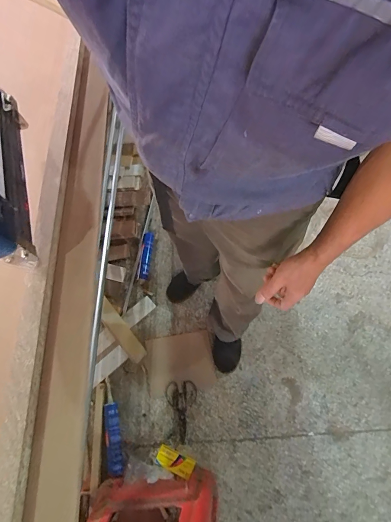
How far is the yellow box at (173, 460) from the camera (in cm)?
104.2
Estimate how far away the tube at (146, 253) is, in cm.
133.7
